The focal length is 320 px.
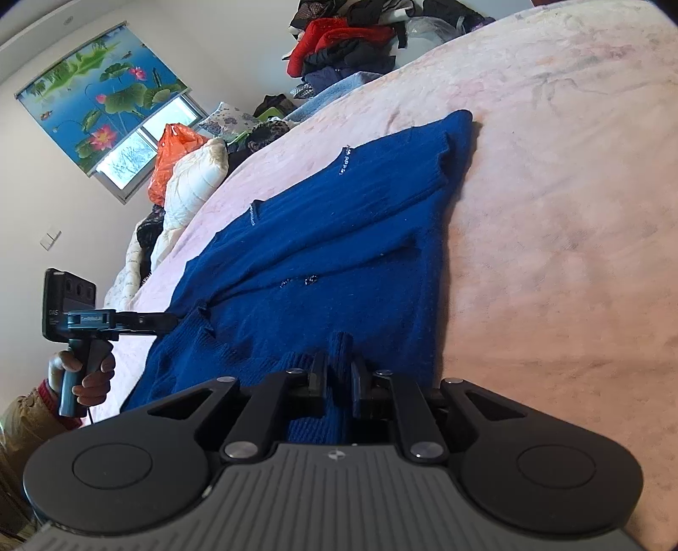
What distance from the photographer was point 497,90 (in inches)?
10.00

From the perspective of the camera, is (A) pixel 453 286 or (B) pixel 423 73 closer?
(A) pixel 453 286

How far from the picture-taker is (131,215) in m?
2.000

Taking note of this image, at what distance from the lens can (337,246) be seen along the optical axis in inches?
9.42

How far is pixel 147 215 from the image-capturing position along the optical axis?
2079mm

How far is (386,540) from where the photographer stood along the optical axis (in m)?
0.034

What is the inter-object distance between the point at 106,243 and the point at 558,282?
2.511m

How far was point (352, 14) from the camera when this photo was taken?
4.494 ft

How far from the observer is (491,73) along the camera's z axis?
0.945ft

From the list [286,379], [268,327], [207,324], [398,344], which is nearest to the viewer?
[286,379]

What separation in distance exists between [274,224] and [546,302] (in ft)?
0.953

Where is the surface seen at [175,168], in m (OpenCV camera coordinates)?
(-0.626, -0.454, 1.060)

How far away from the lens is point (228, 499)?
0.041 meters

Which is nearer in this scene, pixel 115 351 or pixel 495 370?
pixel 495 370

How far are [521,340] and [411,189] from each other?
0.142 metres

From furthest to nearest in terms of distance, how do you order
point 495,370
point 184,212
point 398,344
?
point 184,212
point 398,344
point 495,370

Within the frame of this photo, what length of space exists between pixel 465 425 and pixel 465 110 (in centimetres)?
27.2

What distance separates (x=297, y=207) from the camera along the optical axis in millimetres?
339

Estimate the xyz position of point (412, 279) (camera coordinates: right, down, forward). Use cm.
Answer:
(4.2, -0.2, 17.0)

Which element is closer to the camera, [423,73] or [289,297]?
[289,297]

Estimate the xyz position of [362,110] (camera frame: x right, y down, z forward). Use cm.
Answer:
(4.9, -31.5, 50.9)

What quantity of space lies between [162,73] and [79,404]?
3.012 meters

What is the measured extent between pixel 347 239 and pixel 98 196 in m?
2.445
